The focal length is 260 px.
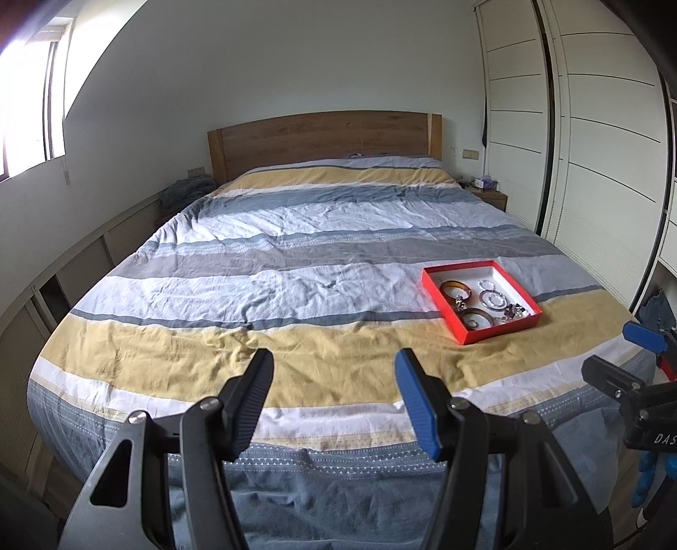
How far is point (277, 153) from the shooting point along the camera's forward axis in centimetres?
179.1

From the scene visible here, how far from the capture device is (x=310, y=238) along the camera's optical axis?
2.645 ft

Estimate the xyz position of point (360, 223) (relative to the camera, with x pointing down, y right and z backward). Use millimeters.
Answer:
(-219, 90, -909)

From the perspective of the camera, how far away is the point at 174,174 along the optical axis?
1.81m

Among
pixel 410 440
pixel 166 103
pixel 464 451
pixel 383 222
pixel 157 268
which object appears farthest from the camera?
pixel 166 103

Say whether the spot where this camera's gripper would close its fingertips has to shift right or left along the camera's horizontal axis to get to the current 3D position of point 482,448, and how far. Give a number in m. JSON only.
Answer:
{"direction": "right", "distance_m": 0.042}

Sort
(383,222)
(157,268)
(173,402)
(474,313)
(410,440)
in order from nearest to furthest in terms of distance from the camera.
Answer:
(410,440)
(173,402)
(474,313)
(157,268)
(383,222)

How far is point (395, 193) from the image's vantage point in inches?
48.85

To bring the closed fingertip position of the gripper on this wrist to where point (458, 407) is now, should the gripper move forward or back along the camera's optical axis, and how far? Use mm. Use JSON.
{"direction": "back", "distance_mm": 58}

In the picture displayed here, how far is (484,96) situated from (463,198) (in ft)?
4.60

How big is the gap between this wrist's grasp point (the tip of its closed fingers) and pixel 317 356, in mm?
287

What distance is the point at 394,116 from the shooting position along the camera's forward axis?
1.67m

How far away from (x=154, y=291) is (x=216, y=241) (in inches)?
12.78

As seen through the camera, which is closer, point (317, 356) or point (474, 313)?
point (317, 356)

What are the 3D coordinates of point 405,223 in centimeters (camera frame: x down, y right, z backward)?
(-21.6, 24.9, -87.8)

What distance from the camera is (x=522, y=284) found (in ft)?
1.72

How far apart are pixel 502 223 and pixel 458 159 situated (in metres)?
1.37

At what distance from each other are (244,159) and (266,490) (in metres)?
2.09

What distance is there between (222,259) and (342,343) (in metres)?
0.49

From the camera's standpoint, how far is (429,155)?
1.75 meters

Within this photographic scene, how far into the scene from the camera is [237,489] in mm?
224

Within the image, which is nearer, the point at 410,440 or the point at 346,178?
the point at 410,440

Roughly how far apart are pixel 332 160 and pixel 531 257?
4.587 ft

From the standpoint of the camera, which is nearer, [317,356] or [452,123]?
[317,356]

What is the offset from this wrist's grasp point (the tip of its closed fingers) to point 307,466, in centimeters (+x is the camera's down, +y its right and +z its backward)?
(17.0, -3.1, -10.9)

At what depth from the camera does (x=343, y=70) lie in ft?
4.92

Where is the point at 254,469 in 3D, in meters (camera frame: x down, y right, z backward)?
(0.212, -0.093, -0.233)
